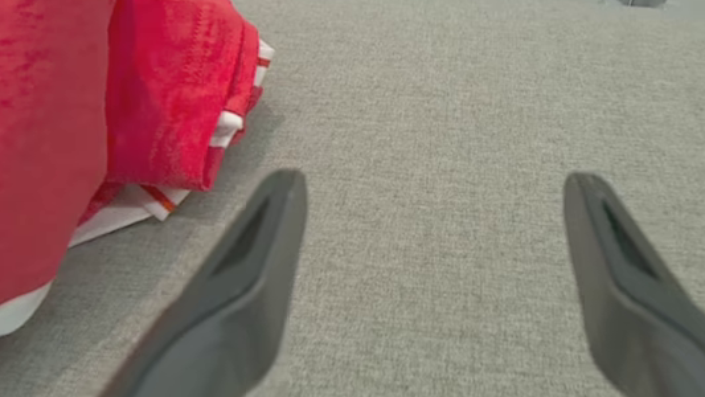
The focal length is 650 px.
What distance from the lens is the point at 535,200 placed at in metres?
0.25

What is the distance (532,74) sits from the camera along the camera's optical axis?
0.32 meters

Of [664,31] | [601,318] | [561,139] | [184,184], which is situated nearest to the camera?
[601,318]

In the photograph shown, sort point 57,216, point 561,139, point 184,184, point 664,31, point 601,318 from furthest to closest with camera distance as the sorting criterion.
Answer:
point 664,31 > point 561,139 > point 184,184 > point 57,216 > point 601,318

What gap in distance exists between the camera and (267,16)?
381 mm

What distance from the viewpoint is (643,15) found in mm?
384

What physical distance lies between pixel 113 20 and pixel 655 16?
318 mm

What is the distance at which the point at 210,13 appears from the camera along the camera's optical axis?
0.26m

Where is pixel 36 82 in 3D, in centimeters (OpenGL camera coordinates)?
(-7.8, 2.9, -16.5)

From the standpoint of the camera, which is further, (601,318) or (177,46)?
(177,46)

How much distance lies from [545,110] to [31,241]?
0.703ft

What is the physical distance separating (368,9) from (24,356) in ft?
0.86

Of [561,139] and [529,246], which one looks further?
[561,139]

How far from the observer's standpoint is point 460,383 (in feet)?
0.64

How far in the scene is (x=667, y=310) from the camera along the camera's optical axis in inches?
2.94

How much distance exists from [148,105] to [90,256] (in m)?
0.06

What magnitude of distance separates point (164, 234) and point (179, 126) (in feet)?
0.13

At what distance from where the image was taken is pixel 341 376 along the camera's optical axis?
0.652 feet

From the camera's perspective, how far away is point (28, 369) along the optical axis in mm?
208

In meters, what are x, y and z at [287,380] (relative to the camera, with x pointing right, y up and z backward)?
(-0.019, -0.054, -0.198)

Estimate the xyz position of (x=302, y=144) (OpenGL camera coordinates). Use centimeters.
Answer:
(-2.1, 2.3, -27.9)

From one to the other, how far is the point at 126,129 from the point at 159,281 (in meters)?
0.06

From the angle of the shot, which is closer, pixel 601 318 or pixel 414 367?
pixel 601 318
